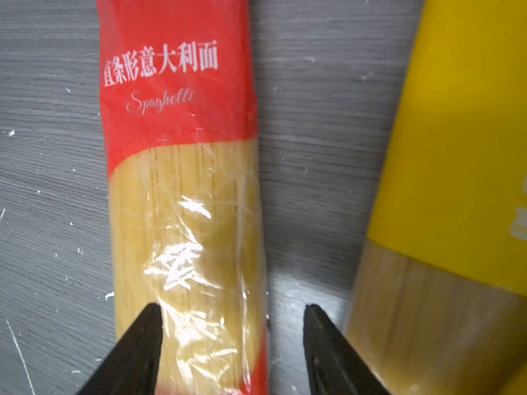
How much approach distance remains between the fingertips and the red pack at 181,168? I need it in metres. Answer in JSON. Answer: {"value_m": 0.046}
Is the red pack at 181,168 rightward of where the gripper currently is? Answer in JSON. Answer: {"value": false}
Estimate the sideways and vertical offset of the yellow pack at 493,105 from the gripper's line of sight. I need it in metres. Answer in JSON. Count right and down as positive. Answer: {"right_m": 0.086, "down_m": -0.063}
Up or down in my own frame, to aim at the red pack at 181,168? Answer in JSON. Answer: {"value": "up"}
How far to go forward till I'm level with the yellow pack at 493,105? I need it in metres. Answer in JSON. Answer: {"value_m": 0.025}
